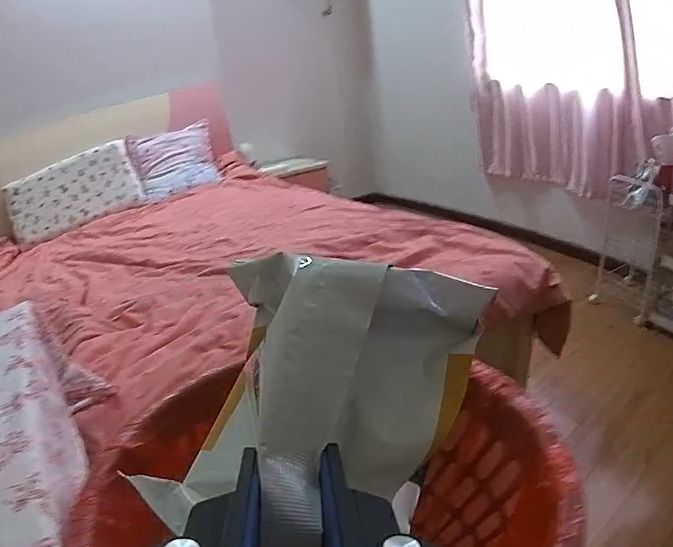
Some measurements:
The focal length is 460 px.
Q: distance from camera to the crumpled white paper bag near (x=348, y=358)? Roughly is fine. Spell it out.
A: Twelve centimetres.
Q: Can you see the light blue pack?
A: No.
